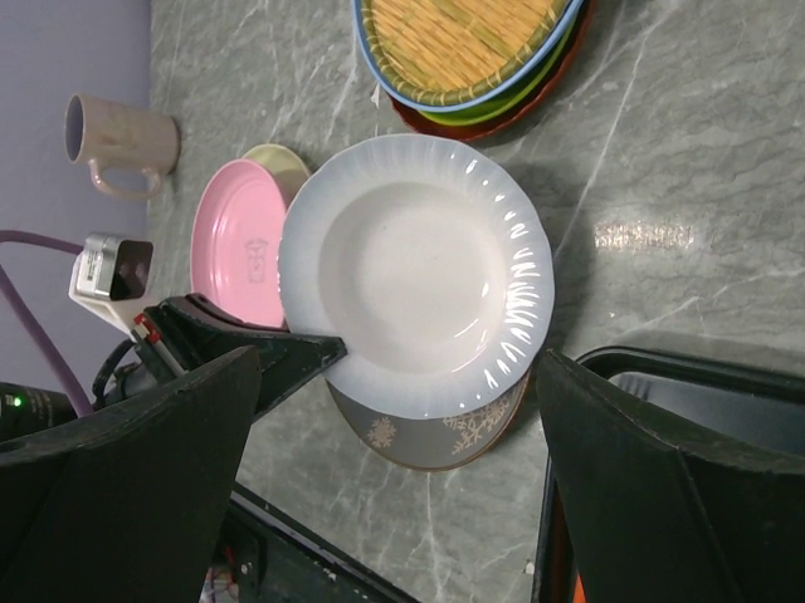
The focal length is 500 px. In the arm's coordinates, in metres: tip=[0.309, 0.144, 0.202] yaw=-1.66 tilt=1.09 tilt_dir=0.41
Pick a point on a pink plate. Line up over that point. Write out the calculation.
Pink plate: at (242, 210)
Spot straight below the gripper: (626, 333)
Gap right in the image ~ -0.368 m
Gap up in the image ~ 0.116 m
Image right, in the arm's axes = (cos(yaw), sin(yaw)) = (cos(-1.66), sin(-1.66)) = (-0.089, -0.996)
Image up, in the arm's axes = (-sin(yaw), cos(yaw)) = (0.996, -0.089)
Move = gap right * image right + gap up * image up = -0.368 * (-0.089, -0.996) + 0.116 * (0.996, -0.089) = (0.148, 0.356) m
Target = tip + move = (0.309, 0.144) + (0.148, 0.356) = (0.457, 0.500) m
Distance to move = sqrt(0.148**2 + 0.356**2) = 0.386 m
Lined up to begin with (within 0.02 m)? 0.386 >= 0.02, so no
